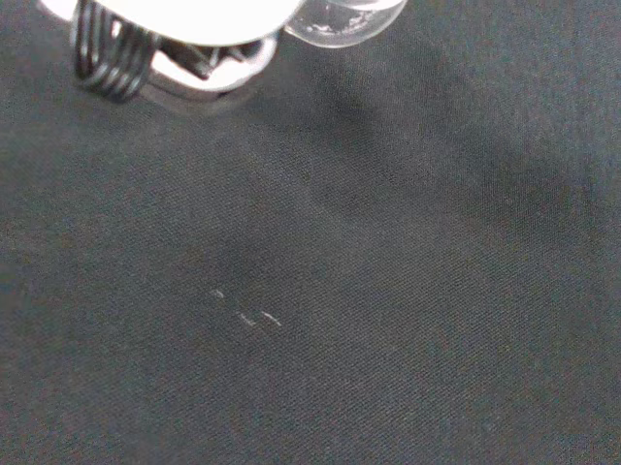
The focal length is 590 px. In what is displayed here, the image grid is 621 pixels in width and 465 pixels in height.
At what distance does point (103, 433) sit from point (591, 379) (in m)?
0.13

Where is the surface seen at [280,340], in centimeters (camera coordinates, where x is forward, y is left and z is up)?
(15.2, 0.8, -2.8)

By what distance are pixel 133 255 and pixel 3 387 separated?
0.134 feet

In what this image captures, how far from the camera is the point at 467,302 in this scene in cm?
17.1

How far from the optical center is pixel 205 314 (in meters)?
0.15

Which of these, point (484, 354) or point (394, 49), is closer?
point (484, 354)

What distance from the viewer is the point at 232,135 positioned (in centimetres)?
16.9

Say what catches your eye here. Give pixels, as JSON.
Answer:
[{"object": "weighing funnel", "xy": [344, 17]}]

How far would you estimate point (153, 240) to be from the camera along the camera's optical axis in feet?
0.50

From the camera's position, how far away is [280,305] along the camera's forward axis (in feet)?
0.51

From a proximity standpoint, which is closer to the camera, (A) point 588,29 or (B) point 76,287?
(B) point 76,287

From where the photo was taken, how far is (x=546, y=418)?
0.17 metres

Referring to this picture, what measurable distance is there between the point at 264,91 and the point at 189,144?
2.9 cm

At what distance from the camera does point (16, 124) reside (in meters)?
0.15

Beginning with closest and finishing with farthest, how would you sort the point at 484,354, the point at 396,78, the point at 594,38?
1. the point at 484,354
2. the point at 396,78
3. the point at 594,38

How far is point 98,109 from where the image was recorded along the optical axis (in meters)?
0.16

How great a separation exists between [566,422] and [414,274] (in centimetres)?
5.8

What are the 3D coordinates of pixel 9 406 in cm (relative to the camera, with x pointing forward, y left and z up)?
(13.1, 6.6, -3.8)
